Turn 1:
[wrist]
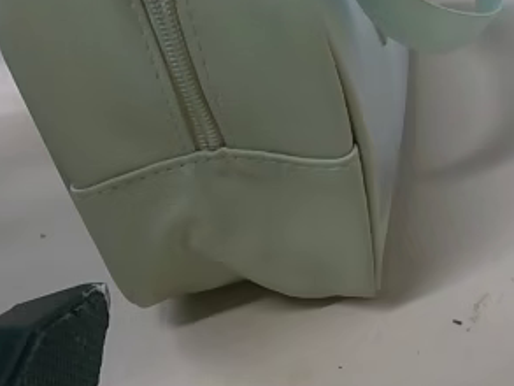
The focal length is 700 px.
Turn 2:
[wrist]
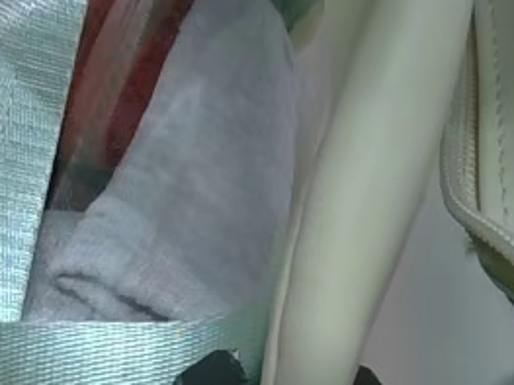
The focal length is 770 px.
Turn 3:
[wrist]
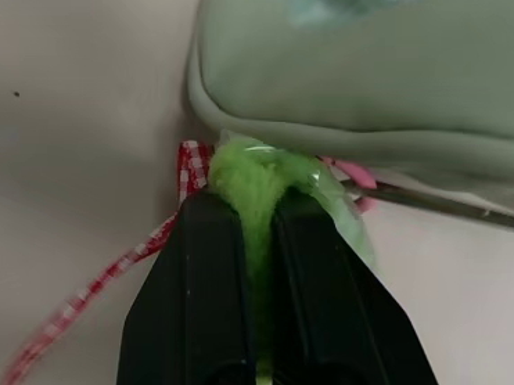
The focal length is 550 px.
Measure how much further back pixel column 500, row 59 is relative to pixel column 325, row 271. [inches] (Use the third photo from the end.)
3.6 inches
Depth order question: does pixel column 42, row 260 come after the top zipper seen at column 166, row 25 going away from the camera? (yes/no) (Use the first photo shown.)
Yes
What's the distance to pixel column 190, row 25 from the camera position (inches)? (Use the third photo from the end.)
7.2 inches
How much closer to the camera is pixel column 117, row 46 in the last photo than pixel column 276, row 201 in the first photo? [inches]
4.1 inches
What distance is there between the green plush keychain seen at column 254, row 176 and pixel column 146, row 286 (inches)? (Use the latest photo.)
1.0 inches
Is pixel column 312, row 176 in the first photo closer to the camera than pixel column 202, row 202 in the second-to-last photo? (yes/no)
No
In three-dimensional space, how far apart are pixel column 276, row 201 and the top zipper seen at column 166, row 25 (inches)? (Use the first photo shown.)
2.4 inches
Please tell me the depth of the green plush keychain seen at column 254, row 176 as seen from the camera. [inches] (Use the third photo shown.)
3.3 inches
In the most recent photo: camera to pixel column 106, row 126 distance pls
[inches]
4.3 inches
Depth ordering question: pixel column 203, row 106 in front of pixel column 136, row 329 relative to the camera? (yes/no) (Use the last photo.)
No
